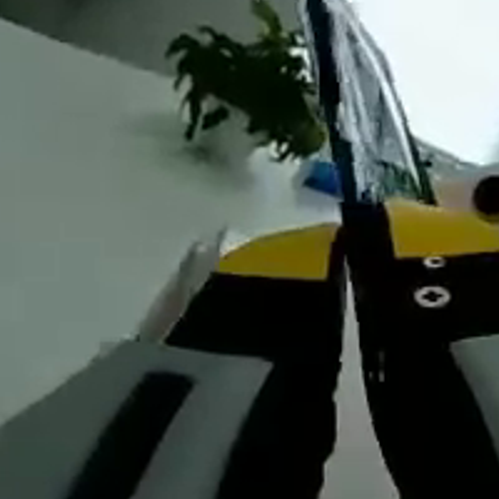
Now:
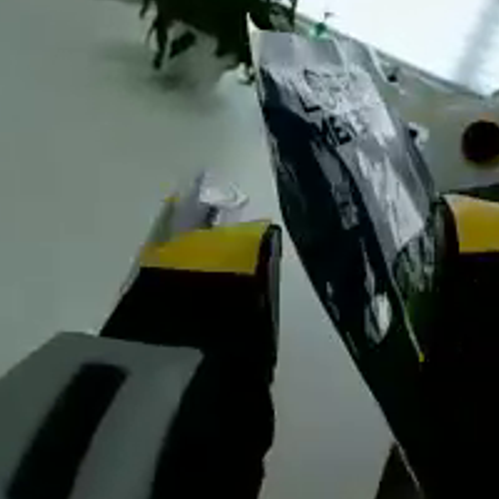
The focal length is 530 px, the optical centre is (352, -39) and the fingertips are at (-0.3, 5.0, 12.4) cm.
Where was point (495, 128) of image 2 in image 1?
out of view
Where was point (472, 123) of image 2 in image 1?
[483, 179]
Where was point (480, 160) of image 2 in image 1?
[489, 214]
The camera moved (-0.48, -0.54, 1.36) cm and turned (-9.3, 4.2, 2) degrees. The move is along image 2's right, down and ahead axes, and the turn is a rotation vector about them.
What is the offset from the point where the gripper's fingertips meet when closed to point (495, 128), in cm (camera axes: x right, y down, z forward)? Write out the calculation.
In image 1: out of view, so can't triangulate
Estimated depth ≈ 25.3 cm
Right of the camera ≈ 7.3 cm
Down from the camera ≈ 8.5 cm
From the fingertips = (right, down, depth) − fingertips = (7.3, 8.5, 25.3) − (-0.3, 5.0, 12.4) = (7.6, 3.5, 12.9) cm
If I closed now, would that point be between the fingertips? no
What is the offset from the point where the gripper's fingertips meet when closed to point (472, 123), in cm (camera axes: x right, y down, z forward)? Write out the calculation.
In image 1: (483, 179)
Lens distortion: too large to triangulate
Estimated depth ≈ 25.7 cm
Right of the camera ≈ 6.1 cm
Down from the camera ≈ 8.3 cm
From the fingertips = (right, down, depth) − fingertips = (6.1, 8.3, 25.7) − (-0.3, 5.0, 12.4) = (6.4, 3.3, 13.3) cm
If I closed now, would that point be between the fingertips? no
